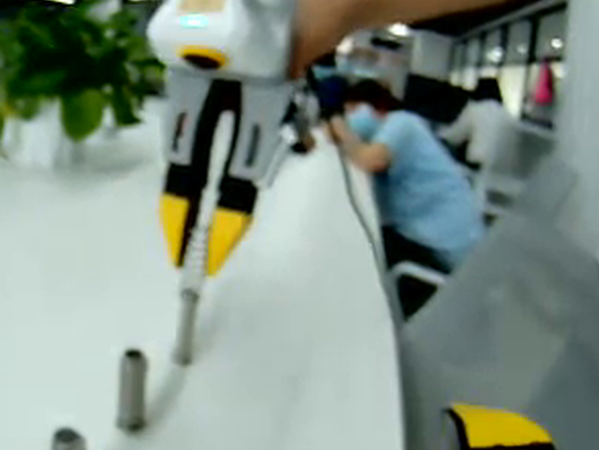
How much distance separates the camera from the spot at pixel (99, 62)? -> 0.591 meters
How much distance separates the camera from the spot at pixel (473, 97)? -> 2.794 meters
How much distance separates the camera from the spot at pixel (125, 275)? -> 0.393 meters
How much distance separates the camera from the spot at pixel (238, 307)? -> 0.391 meters
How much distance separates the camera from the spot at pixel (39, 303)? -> 0.311 meters
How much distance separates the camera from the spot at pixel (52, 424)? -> 0.206 meters
